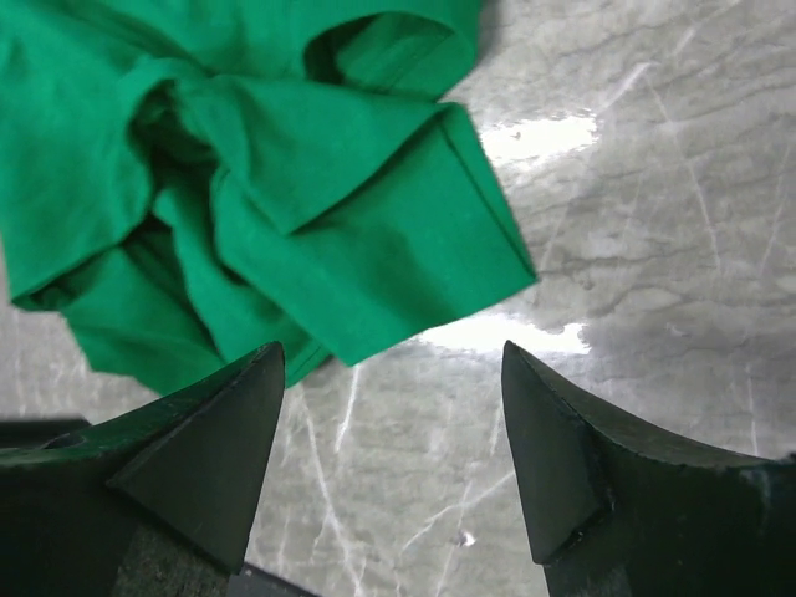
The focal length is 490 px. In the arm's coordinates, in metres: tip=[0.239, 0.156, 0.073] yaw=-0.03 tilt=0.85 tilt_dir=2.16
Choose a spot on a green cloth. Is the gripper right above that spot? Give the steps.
Green cloth: at (236, 174)
Spot straight below the gripper: (483, 313)
Error right in the image ~ -0.095 m
Error up in the image ~ 0.056 m
Image right, in the arm's axes = (cos(yaw), sin(yaw)) = (cos(-0.03), sin(-0.03)) = (1.000, -0.030)
Image up, in the arm's axes = (-sin(yaw), cos(yaw)) = (0.030, 1.000)
Move = error right * image right + error up * image up = -0.095 * (1.000, -0.030) + 0.056 * (0.030, 1.000) = (-0.093, 0.059) m
New position = tip + move = (0.239, 0.156) + (-0.093, 0.059) = (0.146, 0.215) m
Length of the move = sqrt((-0.093)**2 + 0.059**2) = 0.110 m
Lined up (within 0.02 m)? 0.110 >= 0.02, so no
